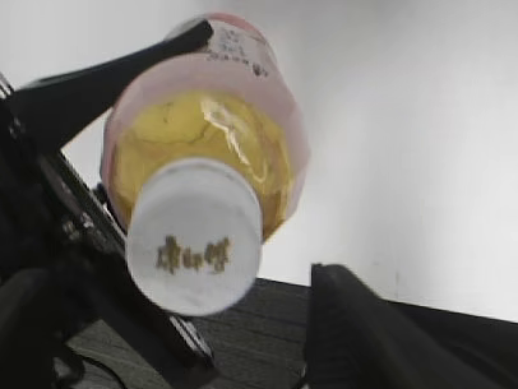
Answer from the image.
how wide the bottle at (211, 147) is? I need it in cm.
5.8 centimeters

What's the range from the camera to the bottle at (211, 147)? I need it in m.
0.150 meters

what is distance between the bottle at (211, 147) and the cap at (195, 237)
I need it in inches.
1.2 inches

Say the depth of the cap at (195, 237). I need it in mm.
128 millimeters

